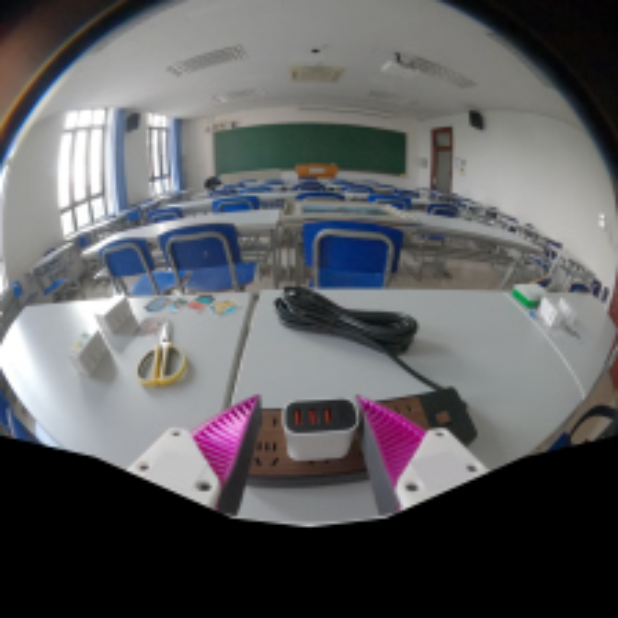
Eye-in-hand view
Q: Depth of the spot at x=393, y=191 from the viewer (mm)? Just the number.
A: 2555
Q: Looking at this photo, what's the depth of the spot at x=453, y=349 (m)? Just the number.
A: 0.315
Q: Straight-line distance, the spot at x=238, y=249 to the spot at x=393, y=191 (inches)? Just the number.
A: 92.9
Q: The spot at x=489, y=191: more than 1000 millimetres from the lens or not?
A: yep
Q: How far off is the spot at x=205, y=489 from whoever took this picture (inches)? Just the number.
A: 2.4
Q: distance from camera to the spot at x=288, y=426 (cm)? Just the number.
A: 14.0
